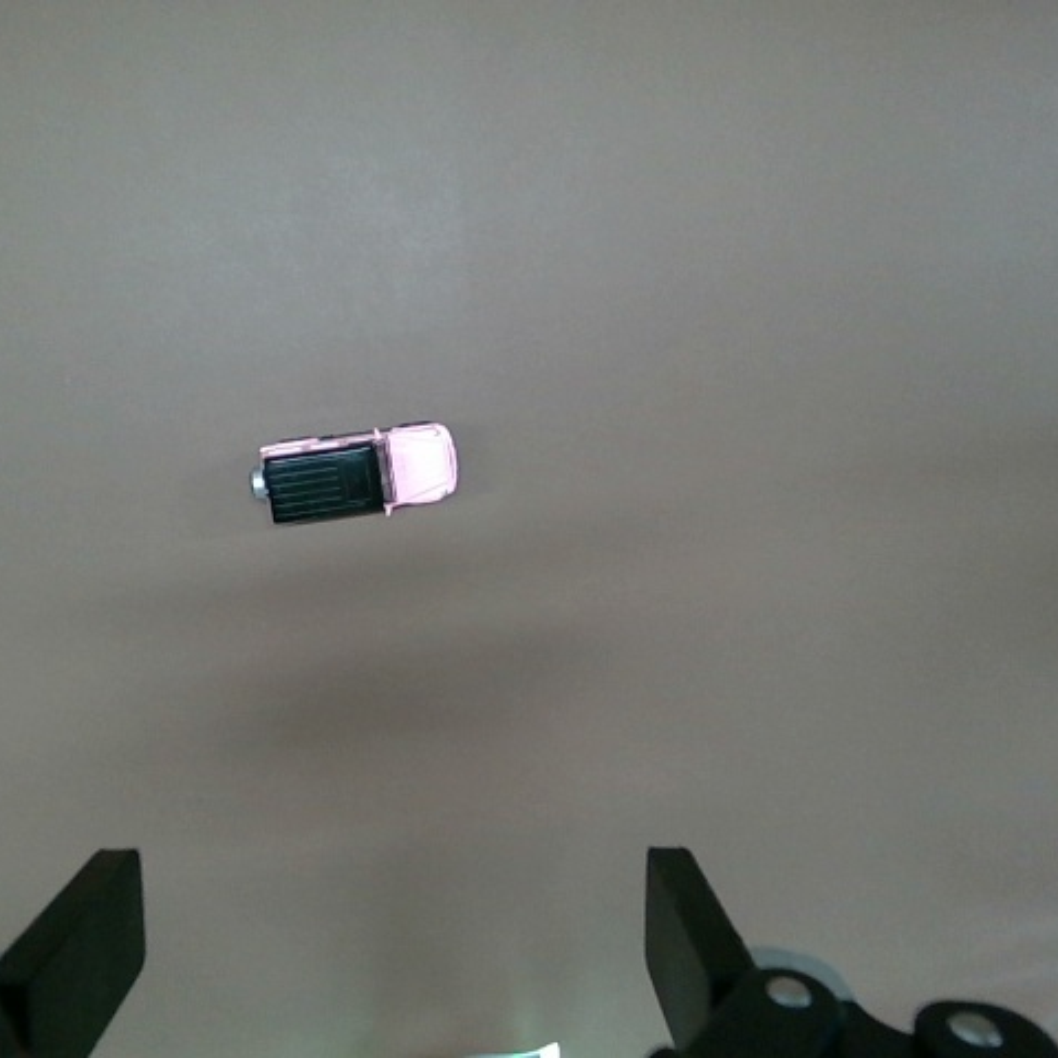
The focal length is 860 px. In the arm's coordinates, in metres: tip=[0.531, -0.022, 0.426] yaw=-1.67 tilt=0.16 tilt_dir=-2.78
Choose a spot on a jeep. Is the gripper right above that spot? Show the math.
Jeep: at (360, 474)
Where the gripper would land: (389, 495)
Gap right in the picture ≈ -0.018 m
Gap up in the picture ≈ 0.014 m
Picture right, in the arm's axes = (cos(yaw), sin(yaw)) = (cos(-1.67), sin(-1.67)) = (-0.099, -0.995)
Picture up, in the arm's axes = (-sin(yaw), cos(yaw)) = (0.995, -0.099)
Move = gap right × picture right + gap up × picture up = -0.018 × (-0.099, -0.995) + 0.014 × (0.995, -0.099) = (0.016, 0.017) m
Goal = tip + move = (0.531, -0.022) + (0.016, 0.017) = (0.547, -0.005) m
Length of the move = √(0.016² + 0.017²) = 0.023 m
Lined up (within 0.02 m)? 0.023 ≥ 0.02, so no
